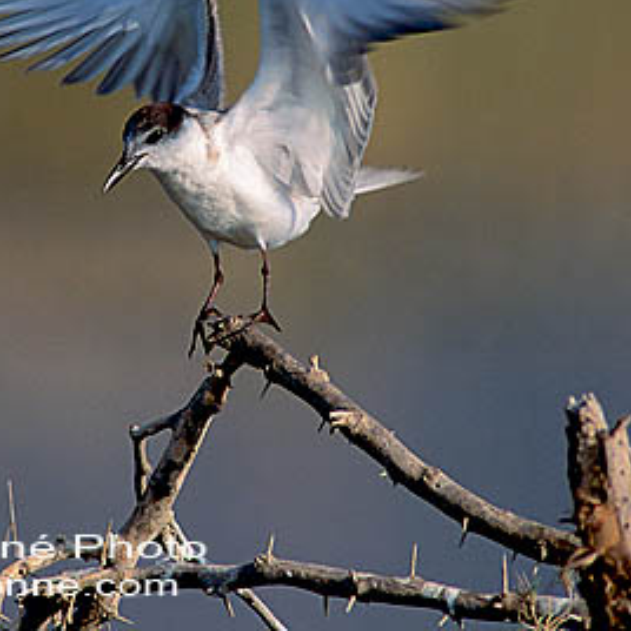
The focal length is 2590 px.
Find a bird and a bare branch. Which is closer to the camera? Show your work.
Bird: at (184, 62), depth ≈ 150.2 cm
Bare branch: at (394, 453), depth ≈ 116.9 cm
Depths: 116.9 < 150.2
Closer: bare branch
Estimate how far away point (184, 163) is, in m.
1.374
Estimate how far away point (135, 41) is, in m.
1.488
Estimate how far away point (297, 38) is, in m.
1.374
